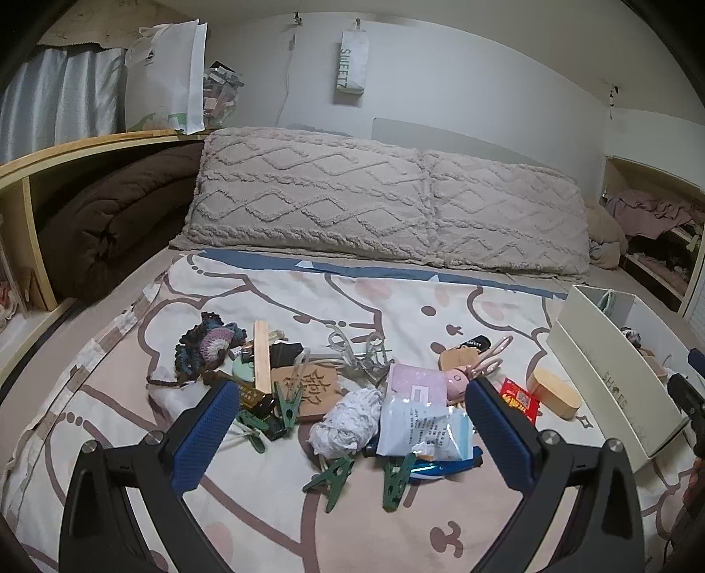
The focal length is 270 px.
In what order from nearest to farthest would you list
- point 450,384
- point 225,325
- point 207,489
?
point 207,489, point 450,384, point 225,325

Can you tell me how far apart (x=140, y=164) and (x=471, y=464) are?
773mm

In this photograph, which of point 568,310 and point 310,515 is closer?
point 310,515

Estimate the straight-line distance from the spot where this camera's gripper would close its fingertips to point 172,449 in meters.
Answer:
0.089

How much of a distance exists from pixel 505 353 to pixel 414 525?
291mm

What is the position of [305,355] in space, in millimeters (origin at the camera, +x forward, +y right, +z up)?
(318, -53, -63)

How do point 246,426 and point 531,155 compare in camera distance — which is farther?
point 531,155

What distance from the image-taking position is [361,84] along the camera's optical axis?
81.4 cm

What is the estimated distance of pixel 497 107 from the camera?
2.880 ft

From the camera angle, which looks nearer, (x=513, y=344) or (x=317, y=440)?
(x=317, y=440)

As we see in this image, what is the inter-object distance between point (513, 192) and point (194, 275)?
89.4 cm

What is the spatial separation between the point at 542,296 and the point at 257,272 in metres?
0.578

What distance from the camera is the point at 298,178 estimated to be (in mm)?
621

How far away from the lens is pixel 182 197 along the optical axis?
556 mm

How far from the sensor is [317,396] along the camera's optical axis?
0.275 m

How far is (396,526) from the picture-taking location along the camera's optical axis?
0.530 feet

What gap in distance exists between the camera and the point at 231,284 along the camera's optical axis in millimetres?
427

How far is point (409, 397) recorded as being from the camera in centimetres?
26.4

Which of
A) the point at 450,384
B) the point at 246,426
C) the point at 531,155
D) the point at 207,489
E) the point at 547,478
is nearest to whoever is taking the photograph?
the point at 547,478

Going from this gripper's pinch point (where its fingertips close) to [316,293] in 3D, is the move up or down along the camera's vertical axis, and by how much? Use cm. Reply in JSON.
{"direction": "up", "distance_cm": 4.9}

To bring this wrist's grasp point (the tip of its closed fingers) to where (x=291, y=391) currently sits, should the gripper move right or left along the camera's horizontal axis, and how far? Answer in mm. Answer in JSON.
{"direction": "left", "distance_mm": 61}

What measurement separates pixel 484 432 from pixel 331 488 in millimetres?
154

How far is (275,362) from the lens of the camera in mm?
294

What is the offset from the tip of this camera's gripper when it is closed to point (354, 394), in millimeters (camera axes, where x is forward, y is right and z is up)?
(118, 5, -53)

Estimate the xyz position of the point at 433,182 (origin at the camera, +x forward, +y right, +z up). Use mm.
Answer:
(733, 253, 363)

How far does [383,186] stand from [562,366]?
1.935 ft

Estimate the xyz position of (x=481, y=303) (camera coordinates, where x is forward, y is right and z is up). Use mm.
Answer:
(454, 240, -2)
